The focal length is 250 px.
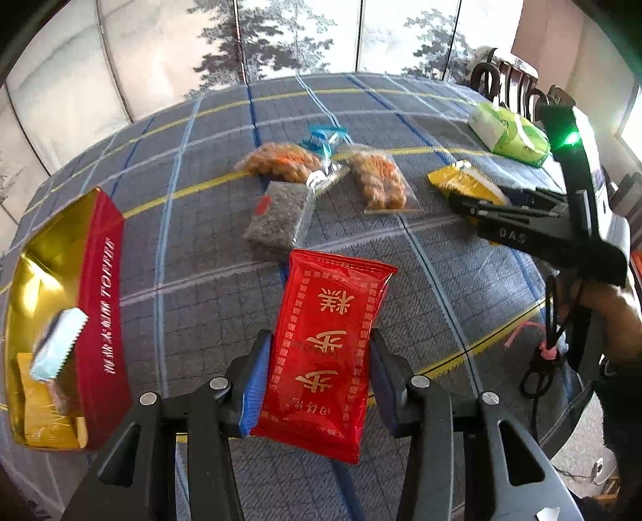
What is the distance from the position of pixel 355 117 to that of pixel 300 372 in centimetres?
32.5

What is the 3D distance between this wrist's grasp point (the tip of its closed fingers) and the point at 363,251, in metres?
0.077

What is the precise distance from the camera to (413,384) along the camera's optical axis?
7.2 cm

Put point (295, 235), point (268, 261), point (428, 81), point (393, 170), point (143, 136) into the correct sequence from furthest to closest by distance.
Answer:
point (428, 81) → point (143, 136) → point (393, 170) → point (268, 261) → point (295, 235)

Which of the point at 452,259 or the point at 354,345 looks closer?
the point at 354,345

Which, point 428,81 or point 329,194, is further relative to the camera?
point 428,81

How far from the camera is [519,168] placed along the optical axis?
26.2cm

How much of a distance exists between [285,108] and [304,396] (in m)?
0.366

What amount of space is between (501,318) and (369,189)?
148mm

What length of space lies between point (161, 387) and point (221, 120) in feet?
1.140

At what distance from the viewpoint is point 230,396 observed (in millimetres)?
71

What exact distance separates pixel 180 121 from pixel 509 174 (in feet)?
1.684

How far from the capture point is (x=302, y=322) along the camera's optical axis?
109 mm

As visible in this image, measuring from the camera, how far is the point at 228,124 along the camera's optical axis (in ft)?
0.935

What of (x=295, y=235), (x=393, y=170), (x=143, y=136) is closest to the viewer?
(x=295, y=235)

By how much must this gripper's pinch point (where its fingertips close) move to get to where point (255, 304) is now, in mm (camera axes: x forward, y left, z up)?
(28, 42, 13)

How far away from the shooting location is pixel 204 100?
0.349 m

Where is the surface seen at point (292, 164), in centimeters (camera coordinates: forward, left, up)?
(19.7, 2.4, 9.3)

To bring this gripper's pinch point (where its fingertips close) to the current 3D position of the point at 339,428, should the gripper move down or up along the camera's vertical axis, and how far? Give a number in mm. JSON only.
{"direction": "down", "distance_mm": 30}

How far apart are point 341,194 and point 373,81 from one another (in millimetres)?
385

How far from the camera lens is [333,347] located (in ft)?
0.338

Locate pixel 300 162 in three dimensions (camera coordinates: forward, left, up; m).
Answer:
(0.201, 0.017, 0.096)

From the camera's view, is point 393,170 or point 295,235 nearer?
point 295,235

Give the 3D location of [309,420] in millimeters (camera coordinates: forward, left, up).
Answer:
(89, 4, -61)

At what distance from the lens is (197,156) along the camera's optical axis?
246 millimetres

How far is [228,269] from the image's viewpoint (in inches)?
6.74

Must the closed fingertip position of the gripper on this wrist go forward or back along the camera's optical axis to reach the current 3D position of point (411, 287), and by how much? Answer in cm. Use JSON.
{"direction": "forward", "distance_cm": 3.5}
